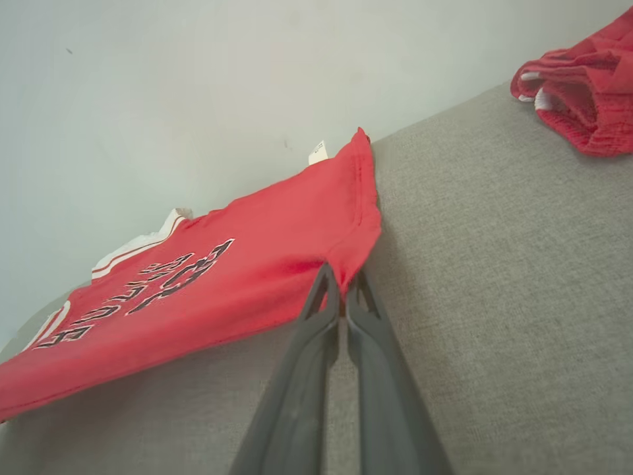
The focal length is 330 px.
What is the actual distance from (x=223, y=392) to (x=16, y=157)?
0.63m

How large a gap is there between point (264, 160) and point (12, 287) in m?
0.72

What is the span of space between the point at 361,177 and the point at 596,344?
20.6 cm

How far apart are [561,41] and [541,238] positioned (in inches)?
16.23

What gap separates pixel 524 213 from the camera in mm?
181

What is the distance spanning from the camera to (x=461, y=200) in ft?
0.70

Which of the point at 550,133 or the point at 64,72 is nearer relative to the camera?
the point at 550,133

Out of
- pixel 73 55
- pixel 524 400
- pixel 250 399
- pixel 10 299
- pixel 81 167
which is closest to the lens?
pixel 524 400

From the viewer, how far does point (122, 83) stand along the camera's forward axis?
1.614 feet

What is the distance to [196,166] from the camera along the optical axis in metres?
0.57

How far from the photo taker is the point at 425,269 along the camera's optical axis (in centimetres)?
19.0

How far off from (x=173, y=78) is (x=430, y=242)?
45.4cm

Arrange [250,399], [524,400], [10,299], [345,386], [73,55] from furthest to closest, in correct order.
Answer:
[10,299]
[73,55]
[250,399]
[345,386]
[524,400]

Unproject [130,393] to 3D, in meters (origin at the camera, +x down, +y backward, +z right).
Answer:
(0.117, -0.255, -0.138)

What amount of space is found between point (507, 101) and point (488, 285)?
0.703ft

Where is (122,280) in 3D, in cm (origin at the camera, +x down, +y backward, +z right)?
(5.0, -39.6, -22.2)

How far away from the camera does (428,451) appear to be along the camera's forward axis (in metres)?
0.05

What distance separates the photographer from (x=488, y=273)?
0.17m

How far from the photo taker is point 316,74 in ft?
1.51

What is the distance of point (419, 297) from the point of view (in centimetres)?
18.0

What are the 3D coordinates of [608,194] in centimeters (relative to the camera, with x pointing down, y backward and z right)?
(-2.4, -16.1, 16.2)

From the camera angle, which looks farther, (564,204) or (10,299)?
(10,299)

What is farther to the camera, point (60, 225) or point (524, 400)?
point (60, 225)
